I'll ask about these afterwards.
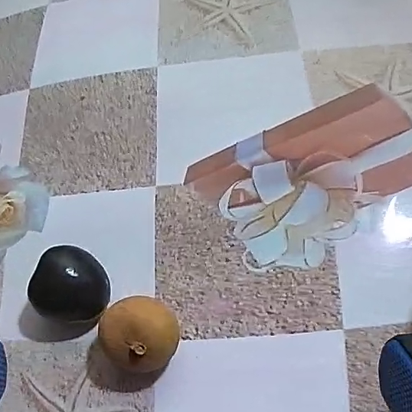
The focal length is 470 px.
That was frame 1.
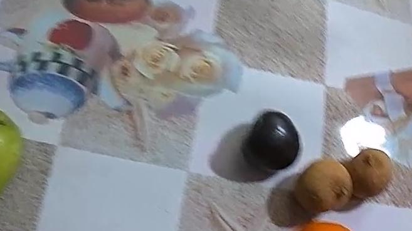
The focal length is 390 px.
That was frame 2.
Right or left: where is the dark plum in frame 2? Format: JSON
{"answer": "right"}
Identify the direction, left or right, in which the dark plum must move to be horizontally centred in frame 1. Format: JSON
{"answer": "right"}
